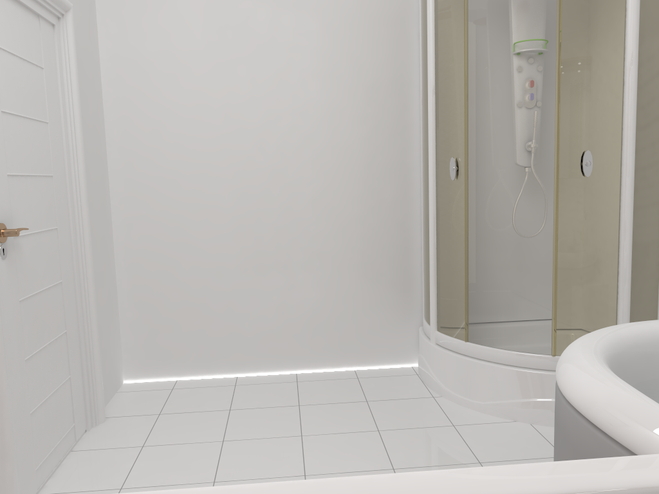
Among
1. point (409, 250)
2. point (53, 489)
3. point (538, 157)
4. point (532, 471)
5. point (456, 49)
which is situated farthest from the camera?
point (409, 250)

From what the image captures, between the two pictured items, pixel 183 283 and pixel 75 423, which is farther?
pixel 183 283

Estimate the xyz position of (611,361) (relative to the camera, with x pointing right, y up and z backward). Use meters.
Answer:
(0.70, -0.29, -1.42)

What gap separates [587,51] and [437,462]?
1.73 meters

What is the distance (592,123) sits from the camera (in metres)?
2.32

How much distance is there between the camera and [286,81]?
10.0 ft

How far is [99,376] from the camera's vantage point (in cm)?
262

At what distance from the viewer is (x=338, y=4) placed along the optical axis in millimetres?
3041

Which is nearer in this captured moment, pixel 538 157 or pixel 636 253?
pixel 636 253

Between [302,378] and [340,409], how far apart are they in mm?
486

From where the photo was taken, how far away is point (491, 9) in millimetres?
3088

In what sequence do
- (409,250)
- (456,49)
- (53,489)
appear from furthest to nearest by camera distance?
(409,250) > (456,49) > (53,489)

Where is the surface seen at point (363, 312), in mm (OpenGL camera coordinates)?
(192, -375, -3246)

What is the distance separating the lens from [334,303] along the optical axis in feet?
10.6

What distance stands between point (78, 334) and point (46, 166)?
2.44 ft

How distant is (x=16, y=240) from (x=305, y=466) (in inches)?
52.2

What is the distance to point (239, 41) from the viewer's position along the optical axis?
9.90 ft

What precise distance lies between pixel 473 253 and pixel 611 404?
214 centimetres

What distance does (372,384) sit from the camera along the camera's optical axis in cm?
302

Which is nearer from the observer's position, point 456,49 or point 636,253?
point 636,253

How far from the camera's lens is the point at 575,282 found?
7.86 feet

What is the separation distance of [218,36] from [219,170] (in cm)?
70

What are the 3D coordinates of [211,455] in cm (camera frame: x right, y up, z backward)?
(-47, -84, -229)
